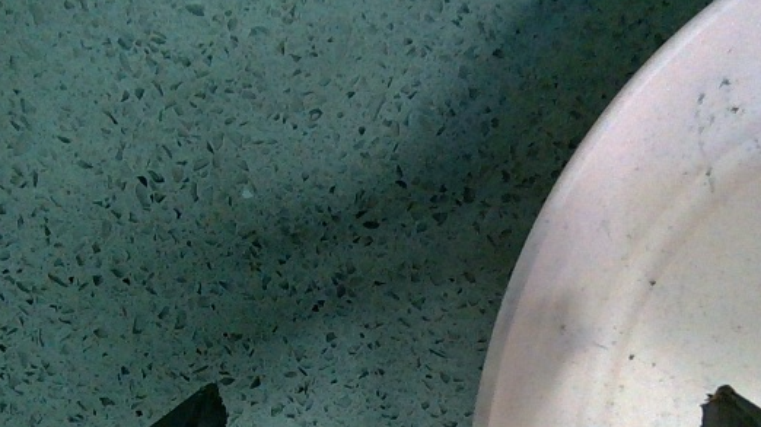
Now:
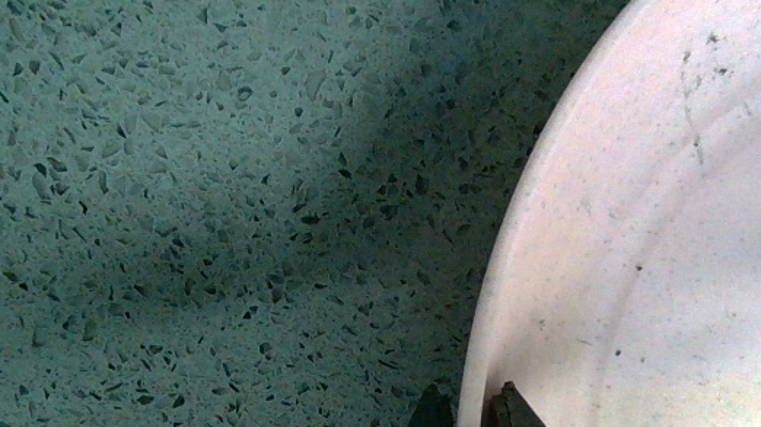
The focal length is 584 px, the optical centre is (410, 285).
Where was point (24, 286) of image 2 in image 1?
[127, 281]
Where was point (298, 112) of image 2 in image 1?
[361, 131]
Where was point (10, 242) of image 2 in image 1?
[116, 243]
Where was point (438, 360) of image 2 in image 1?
[481, 350]
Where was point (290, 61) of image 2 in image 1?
[355, 86]
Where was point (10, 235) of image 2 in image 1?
[117, 237]
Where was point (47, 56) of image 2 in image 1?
[150, 84]
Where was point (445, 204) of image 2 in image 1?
[489, 212]
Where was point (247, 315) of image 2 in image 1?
[315, 308]
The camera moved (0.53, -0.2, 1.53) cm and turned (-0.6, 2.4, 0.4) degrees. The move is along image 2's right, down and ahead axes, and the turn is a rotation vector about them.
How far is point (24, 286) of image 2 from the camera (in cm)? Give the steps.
In image 1: (127, 281)
Lens distortion: small
Corrected for the turn = (127, 281) rotated by (0.6, -2.4, -0.4) degrees = (96, 277)
Shift in x = 96 - 24 = 72 px
Pixels from centre = 96 - 410 = -314 px
Depth = (focal length * move right - pixels from centre * move ahead) / shift = (584 * 0.53 - (-314) * 1.53) / 72 = (309.52 - (-480.42)) / 72 = 789.94 / 72 = 11.0 cm
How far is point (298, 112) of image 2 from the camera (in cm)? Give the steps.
In image 1: (361, 131)
Lens distortion: small
Corrected for the turn = (361, 131) rotated by (0.6, -2.4, -0.4) degrees = (335, 124)
Shift in x = 335 - 298 = 37 px
Pixels from centre = 335 - 410 = -75 px
Depth = (focal length * move right - pixels from centre * move ahead) / shift = (584 * 0.53 - (-75) * 1.53) / 37 = (309.52 - (-114.75)) / 37 = 424.27 / 37 = 11.5 cm
